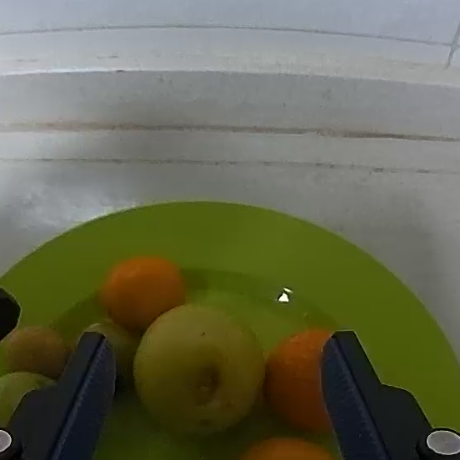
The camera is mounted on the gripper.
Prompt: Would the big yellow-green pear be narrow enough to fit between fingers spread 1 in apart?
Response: no

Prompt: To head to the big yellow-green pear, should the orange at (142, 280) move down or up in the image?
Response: down

